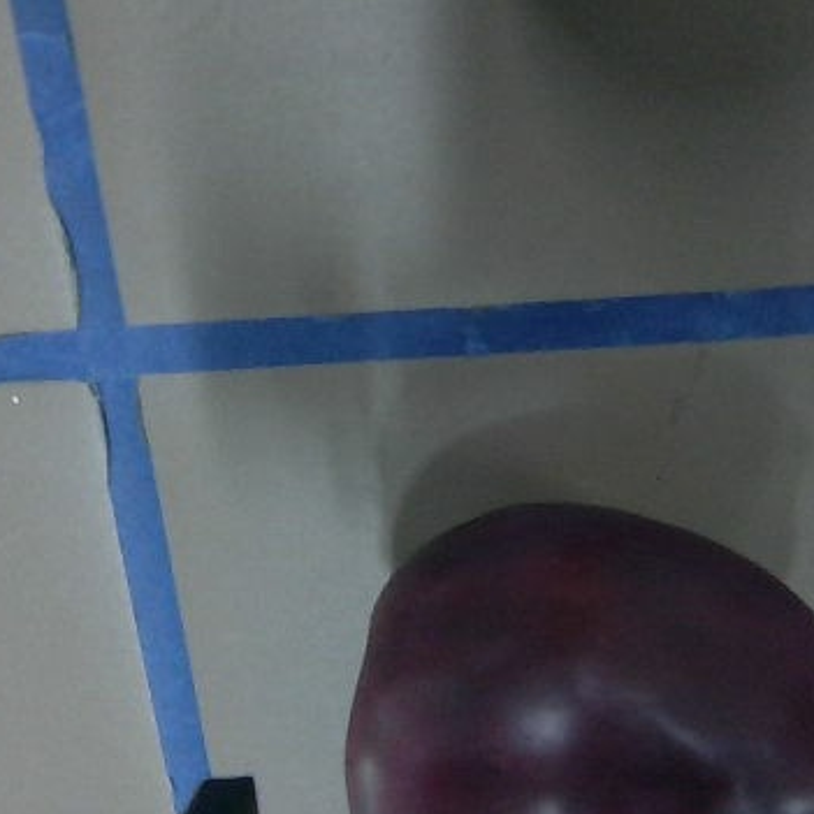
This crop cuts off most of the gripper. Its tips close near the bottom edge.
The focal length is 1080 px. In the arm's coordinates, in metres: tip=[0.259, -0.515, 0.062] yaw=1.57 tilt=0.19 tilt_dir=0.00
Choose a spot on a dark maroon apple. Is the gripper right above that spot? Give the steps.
Dark maroon apple: pixel (606, 766)
Spot straight below the gripper: (577, 780)
Error right in the image ≈ 0.005 m
Error up in the image ≈ 0.002 m
Image right, in the arm's axes = (cos(yaw), sin(yaw)) = (cos(1.57), sin(1.57)) = (0.001, 1.000)
Image up, in the arm's axes = (-sin(yaw), cos(yaw)) = (-1.000, 0.001)
Move = error right * image right + error up * image up = 0.005 * (0.001, 1.000) + 0.002 * (-1.000, 0.001) = (-0.002, 0.005) m
Goal = tip + move = (0.259, -0.515) + (-0.002, 0.005) = (0.257, -0.510) m
Distance to move = sqrt((-0.002)^2 + 0.005^2) = 0.005 m
Lined up (within 0.02 m)? 0.005 < 0.02, so yes
